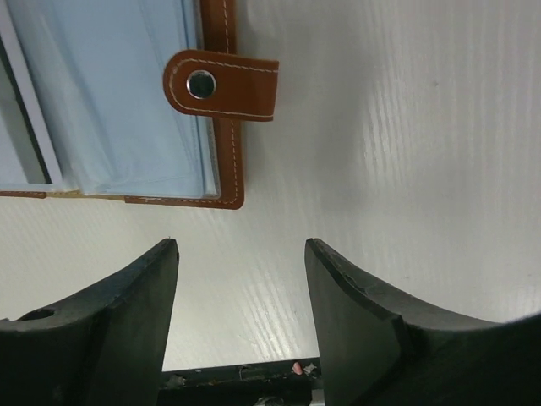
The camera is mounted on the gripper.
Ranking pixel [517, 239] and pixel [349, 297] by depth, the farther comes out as pixel [517, 239].
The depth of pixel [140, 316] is 9.2 centimeters.
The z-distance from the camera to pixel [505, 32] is 13.1 centimeters.
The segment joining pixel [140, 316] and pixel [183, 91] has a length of 7.1 centimeters.
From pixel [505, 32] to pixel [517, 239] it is 8.9 centimeters.
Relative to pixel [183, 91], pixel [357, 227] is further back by 5.5 centimeters.
